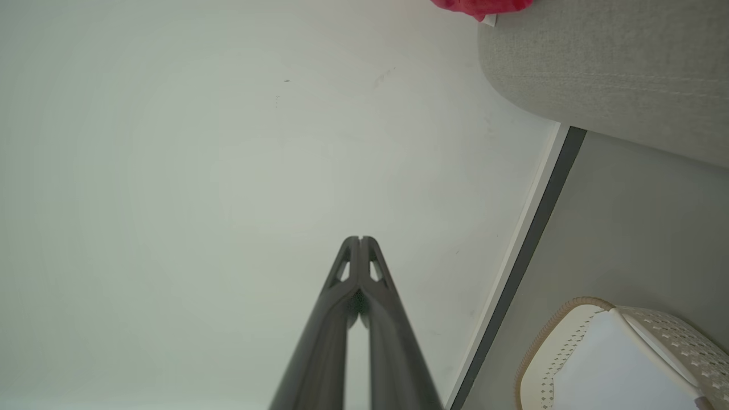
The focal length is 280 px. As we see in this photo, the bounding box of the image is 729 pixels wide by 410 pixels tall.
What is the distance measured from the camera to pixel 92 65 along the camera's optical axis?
443mm

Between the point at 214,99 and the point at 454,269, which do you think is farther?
the point at 454,269

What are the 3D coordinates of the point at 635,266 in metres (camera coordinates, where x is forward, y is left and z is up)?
(0.443, -0.456, -0.067)

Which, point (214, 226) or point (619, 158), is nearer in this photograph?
point (619, 158)

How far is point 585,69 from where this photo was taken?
19.3 centimetres

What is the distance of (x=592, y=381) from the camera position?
426mm

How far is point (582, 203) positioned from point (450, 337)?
1.566 feet

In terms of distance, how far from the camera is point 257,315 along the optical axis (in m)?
0.715

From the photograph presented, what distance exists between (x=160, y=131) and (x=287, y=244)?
12.76 inches

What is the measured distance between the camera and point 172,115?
0.492 m

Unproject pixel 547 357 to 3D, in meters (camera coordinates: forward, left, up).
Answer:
(0.448, -0.306, -0.219)

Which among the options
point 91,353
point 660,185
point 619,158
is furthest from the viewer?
point 91,353

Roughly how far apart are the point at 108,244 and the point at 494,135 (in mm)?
857

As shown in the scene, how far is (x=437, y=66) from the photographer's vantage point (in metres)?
0.482

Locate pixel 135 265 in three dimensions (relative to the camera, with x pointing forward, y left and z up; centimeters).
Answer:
(62.6, 53.0, -8.9)

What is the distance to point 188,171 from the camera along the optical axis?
0.540 meters

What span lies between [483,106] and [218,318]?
2.578 ft

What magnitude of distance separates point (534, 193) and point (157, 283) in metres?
0.895

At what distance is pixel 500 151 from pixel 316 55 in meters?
0.393

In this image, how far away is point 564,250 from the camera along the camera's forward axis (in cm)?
59.4

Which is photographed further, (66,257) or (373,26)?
(66,257)

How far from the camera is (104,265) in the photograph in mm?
618

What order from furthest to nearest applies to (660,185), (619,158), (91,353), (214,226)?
(91,353), (214,226), (619,158), (660,185)
